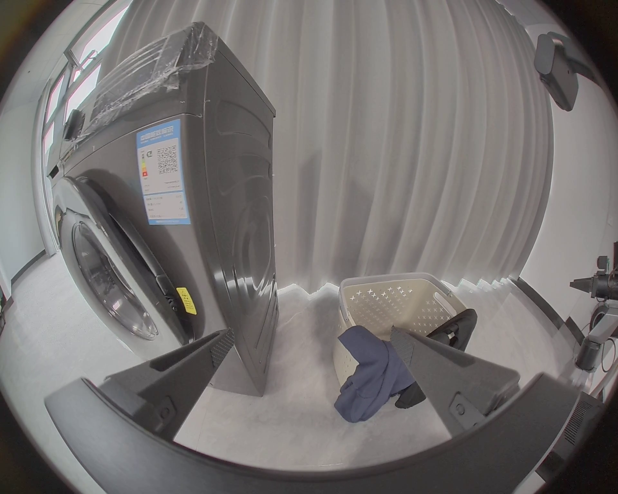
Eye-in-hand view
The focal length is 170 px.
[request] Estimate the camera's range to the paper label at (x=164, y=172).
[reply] Close to 13.2 cm.
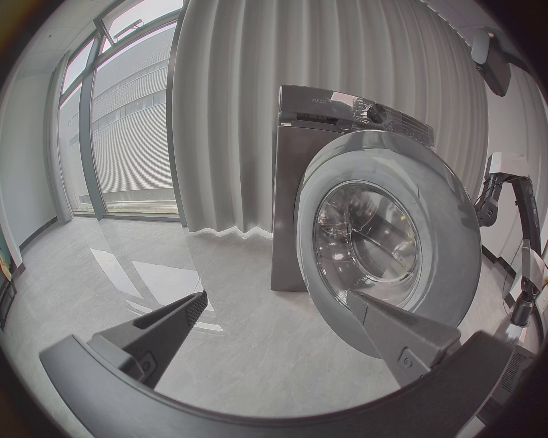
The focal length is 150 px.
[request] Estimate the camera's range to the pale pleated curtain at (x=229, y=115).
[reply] Close to 78.7 cm.
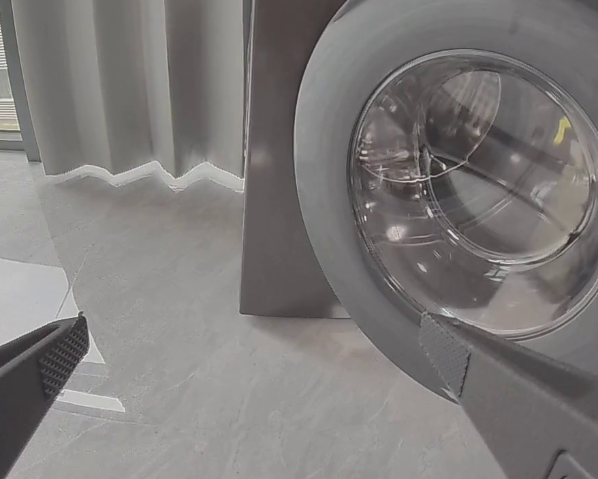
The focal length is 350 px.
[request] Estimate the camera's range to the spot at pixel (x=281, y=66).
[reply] Close to 42.2 cm.
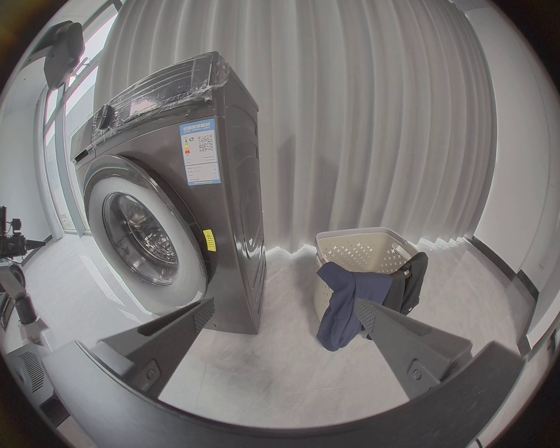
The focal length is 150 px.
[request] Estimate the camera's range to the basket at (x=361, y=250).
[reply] Close to 65.0 cm.
